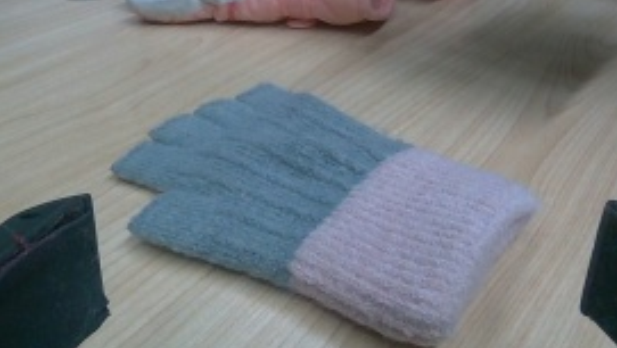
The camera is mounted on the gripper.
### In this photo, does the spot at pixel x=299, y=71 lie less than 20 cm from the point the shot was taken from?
No.

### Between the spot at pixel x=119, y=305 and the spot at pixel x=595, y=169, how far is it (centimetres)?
19.5 cm

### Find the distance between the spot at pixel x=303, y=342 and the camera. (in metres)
Somewhere near 0.146 m.

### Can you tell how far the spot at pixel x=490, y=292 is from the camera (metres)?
0.160 m or so.

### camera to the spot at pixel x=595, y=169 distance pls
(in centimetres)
21.0 cm or so.

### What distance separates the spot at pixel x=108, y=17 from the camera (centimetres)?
Around 38.6 cm.

